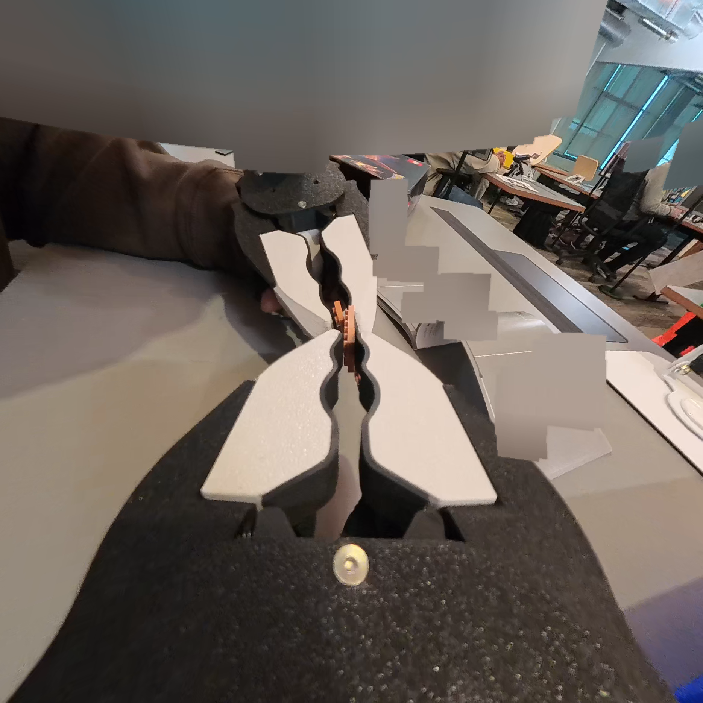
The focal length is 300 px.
- Distance from point (x=231, y=316) to point (x=207, y=454)? In millimeters, please. Return JSON.
- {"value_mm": 210}
- Let me check the distance from point (x=245, y=353) to point (x=346, y=470). In millimeters, please. Return JSON.
- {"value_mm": 118}
- please estimate depth for point (x=207, y=454)
In millimeters, please. Return JSON.
- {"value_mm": 72}
- How far is point (x=231, y=316) from me, looking through this camera? In millimeters, please. Return JSON.
- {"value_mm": 262}
- how far is point (x=4, y=615) from point (x=469, y=426) in real life
In millimeters, please. Return JSON.
- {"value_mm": 181}
- Point (x=4, y=615) and point (x=346, y=470): which is further from the camera? Return JSON.
- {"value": "point (x=346, y=470)"}
- Is the camera closer to point (x=245, y=353) than to point (x=469, y=426)? Return JSON.
- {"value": false}
- Quick one: depth of point (x=331, y=392)? In millimeters, please. Return JSON.
- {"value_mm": 102}
